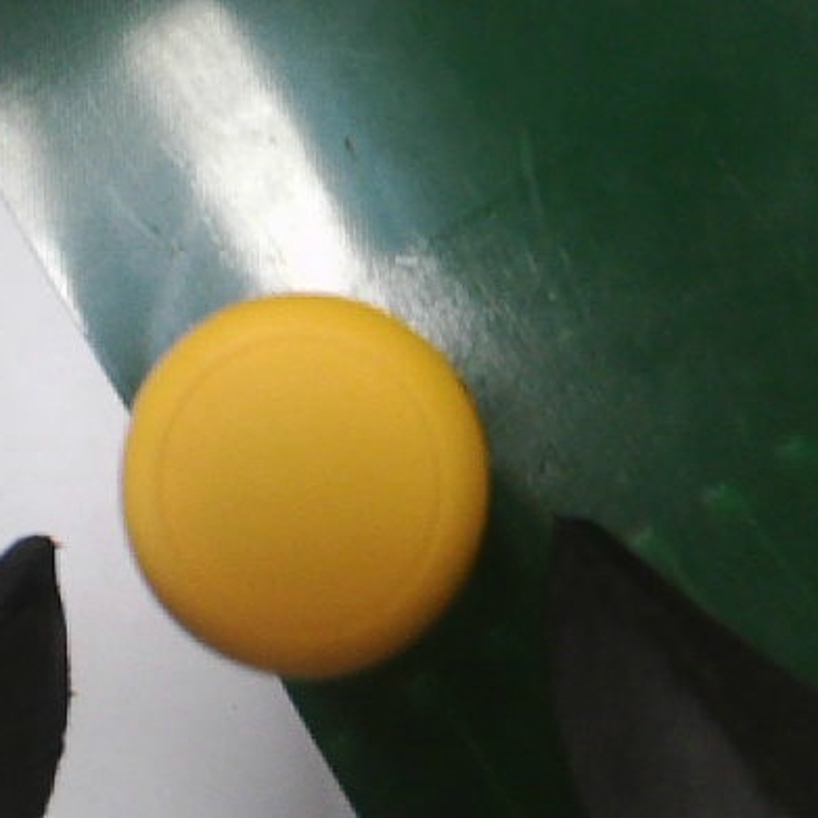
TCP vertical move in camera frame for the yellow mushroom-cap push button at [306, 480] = up
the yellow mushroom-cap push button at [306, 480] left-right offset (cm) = 0.2 to the left
